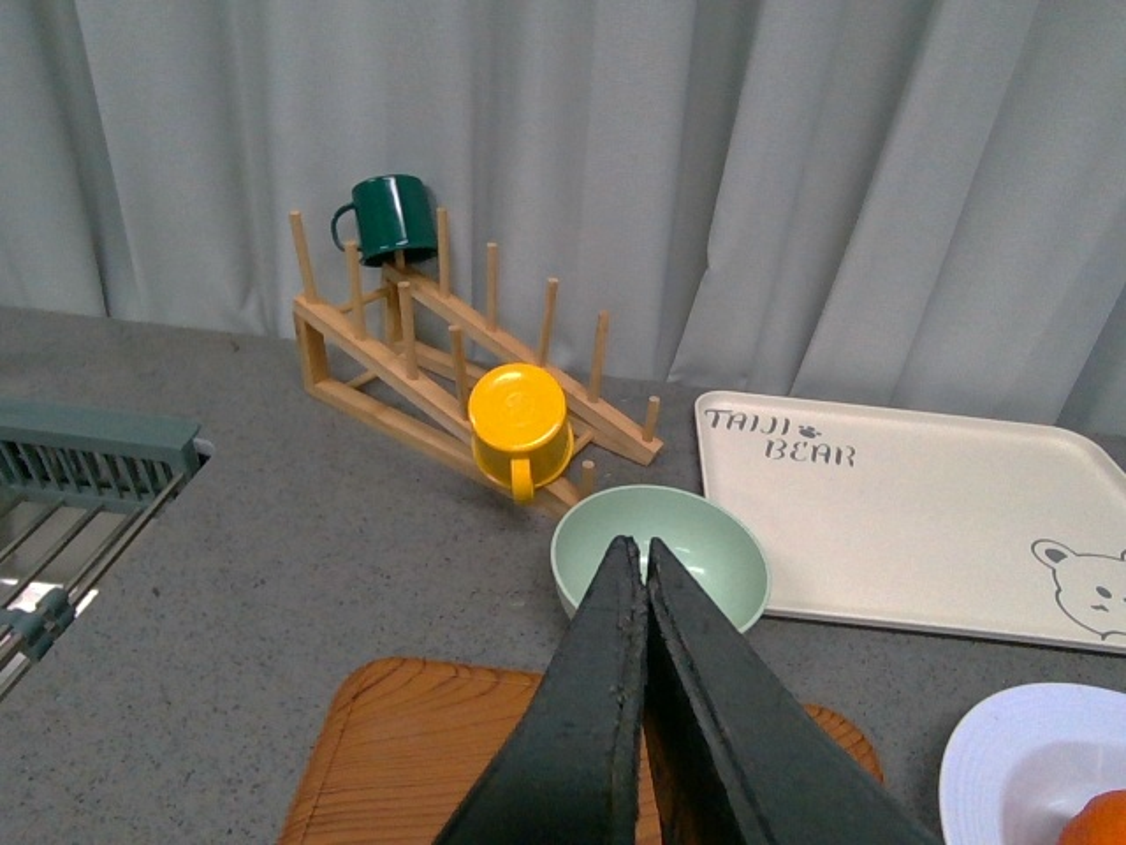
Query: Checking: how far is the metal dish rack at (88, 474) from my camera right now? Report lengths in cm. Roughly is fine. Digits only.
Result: 60
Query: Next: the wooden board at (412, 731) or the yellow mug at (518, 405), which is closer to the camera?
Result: wooden board
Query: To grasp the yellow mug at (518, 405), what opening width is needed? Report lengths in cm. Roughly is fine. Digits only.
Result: 7
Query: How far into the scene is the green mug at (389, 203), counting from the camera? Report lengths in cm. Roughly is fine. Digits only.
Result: 63
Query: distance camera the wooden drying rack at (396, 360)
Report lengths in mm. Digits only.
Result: 579
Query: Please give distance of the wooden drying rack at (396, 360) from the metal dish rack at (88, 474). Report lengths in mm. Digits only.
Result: 292
